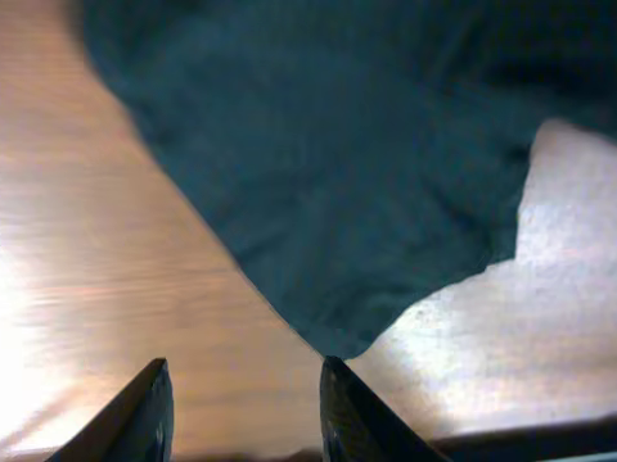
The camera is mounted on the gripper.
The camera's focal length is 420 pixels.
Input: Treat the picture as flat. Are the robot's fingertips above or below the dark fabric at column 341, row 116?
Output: below
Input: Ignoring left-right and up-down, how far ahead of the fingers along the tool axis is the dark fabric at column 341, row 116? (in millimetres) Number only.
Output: 106
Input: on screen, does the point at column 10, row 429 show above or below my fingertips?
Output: below
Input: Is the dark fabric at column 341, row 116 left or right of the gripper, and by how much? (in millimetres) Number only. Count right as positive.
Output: 39
